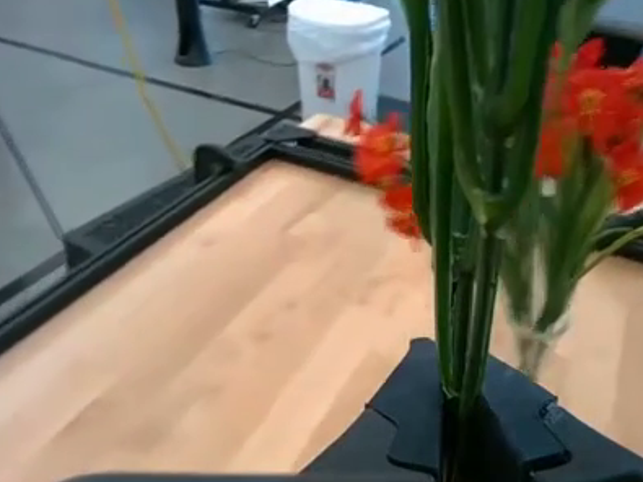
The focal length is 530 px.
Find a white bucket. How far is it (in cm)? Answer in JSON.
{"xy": [337, 28], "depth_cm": 235.2}
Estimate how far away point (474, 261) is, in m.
0.074
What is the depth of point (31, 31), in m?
3.607
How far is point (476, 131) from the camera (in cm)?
6.7
